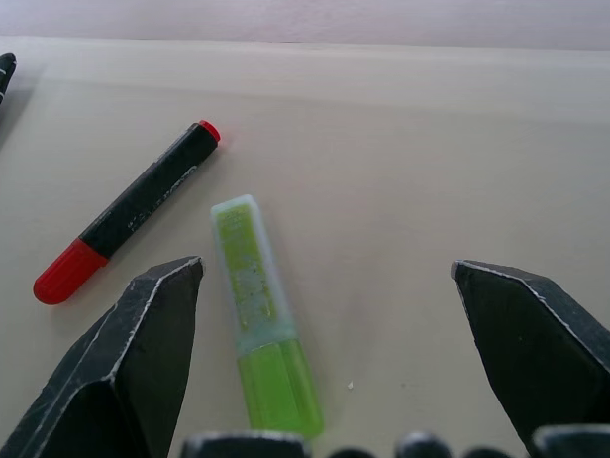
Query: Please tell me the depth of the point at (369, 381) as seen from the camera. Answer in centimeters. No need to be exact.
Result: Looks like 14 cm.
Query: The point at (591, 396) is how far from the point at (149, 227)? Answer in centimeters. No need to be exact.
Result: Roughly 19 cm in a straight line.
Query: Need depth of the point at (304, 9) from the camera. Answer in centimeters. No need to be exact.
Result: I'd estimate 30 cm.
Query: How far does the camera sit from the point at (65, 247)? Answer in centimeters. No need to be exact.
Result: About 20 cm from the camera.
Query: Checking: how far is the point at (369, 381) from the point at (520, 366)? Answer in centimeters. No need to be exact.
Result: My estimate is 8 cm.
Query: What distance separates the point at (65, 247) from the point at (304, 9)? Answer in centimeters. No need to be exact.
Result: Somewhere around 24 cm.
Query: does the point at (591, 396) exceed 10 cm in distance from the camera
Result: No
